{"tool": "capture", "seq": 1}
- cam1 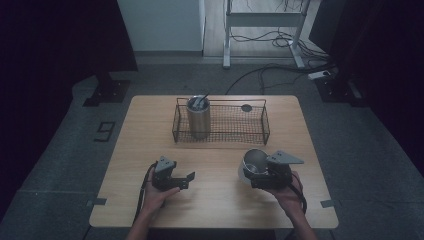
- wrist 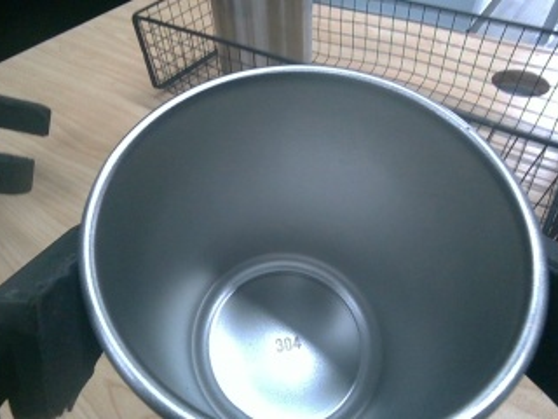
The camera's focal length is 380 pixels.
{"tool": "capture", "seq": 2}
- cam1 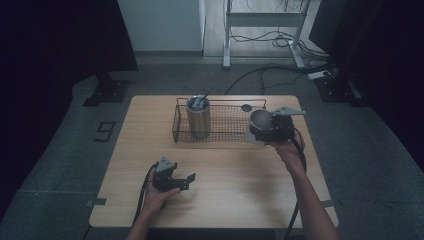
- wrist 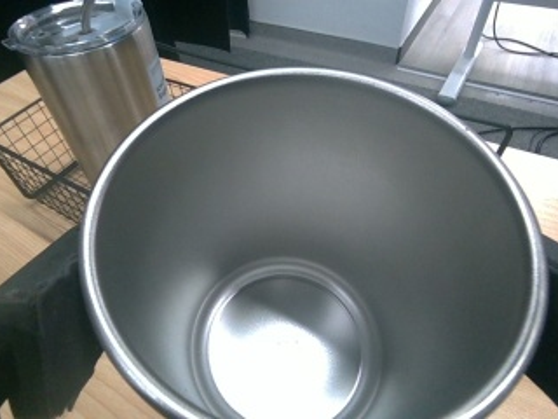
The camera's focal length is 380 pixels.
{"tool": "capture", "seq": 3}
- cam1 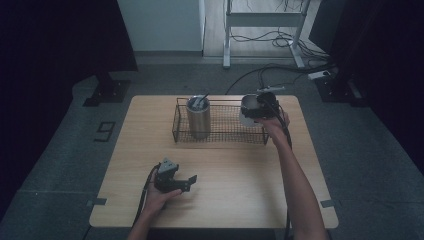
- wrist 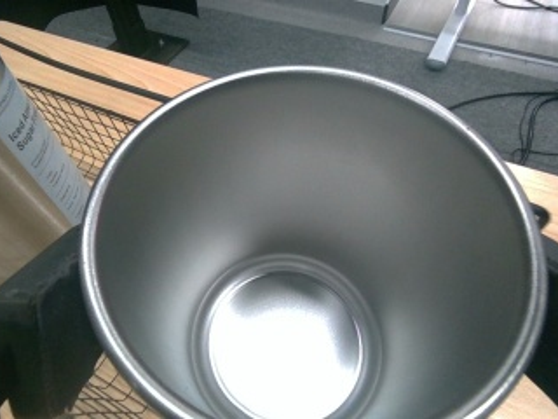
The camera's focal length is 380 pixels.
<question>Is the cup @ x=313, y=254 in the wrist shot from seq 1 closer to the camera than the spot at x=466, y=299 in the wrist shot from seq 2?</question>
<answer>no</answer>
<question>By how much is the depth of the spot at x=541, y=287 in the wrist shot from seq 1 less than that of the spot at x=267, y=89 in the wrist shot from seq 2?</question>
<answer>0.024 metres</answer>
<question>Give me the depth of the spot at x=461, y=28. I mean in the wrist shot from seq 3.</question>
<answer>1.489 metres</answer>
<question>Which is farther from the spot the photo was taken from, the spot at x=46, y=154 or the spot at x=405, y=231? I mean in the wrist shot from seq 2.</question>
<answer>the spot at x=46, y=154</answer>
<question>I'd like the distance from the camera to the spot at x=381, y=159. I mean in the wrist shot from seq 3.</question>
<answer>0.092 metres</answer>
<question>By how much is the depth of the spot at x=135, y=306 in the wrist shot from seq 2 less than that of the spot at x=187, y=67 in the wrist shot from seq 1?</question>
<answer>0.339 metres</answer>
